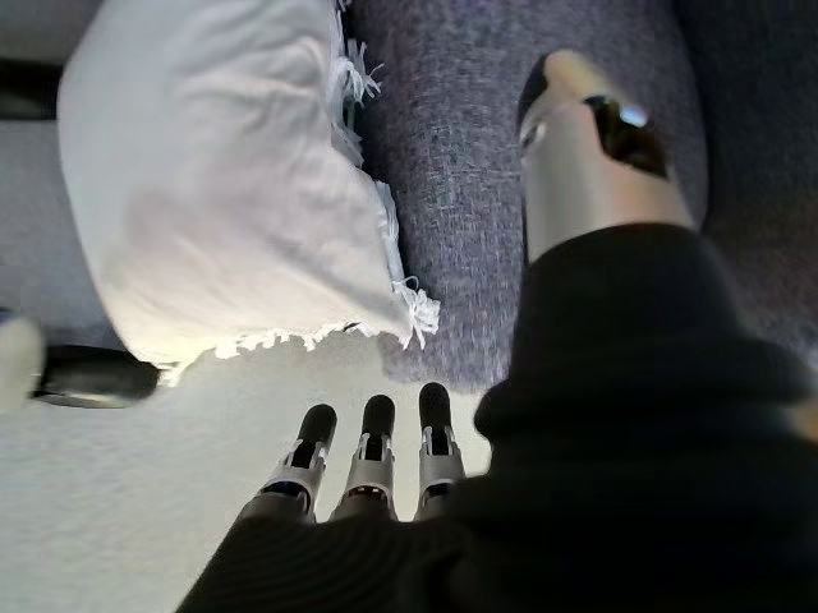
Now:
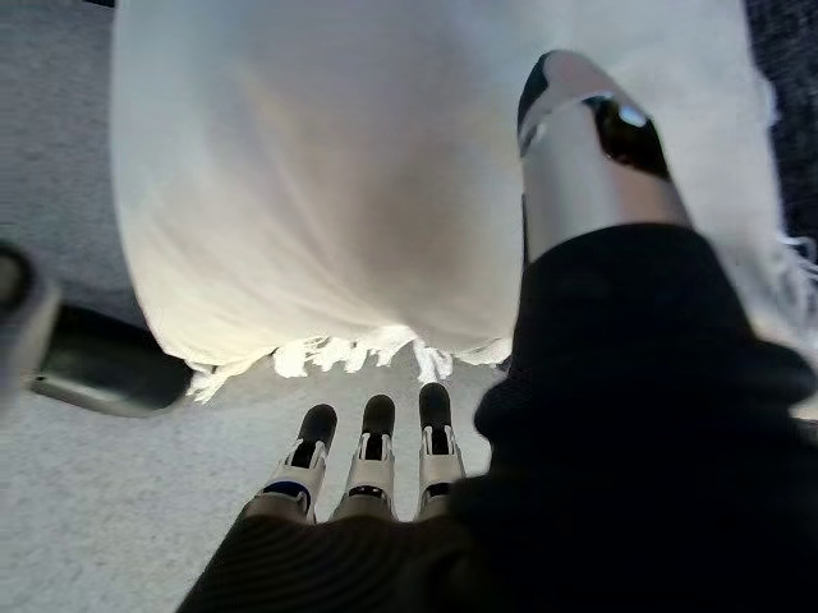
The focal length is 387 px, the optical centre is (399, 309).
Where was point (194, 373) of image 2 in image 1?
[161, 370]
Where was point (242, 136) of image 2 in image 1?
[185, 276]
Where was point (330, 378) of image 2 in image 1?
[252, 355]
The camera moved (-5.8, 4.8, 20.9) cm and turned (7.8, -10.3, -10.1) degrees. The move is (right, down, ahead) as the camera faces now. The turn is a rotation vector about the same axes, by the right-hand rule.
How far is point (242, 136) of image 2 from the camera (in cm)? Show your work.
Match in image 1: (185, 276)
Lens distortion: small
Without the rotation = (185, 276) rotated by (-7.8, 10.3, 10.1) degrees = (273, 301)
Parallax in y = 301 - 136 = 165 px
Pixels from centre = 301 - 309 = -8 px
Depth = (focal length × move down - pixels from centre × move ahead) / parallax = (387 × 4.8 - (-8) × 20.9) / 165 = (1857.6 - (-167.2)) / 165 = 2024.8 / 165 = 12.3 cm
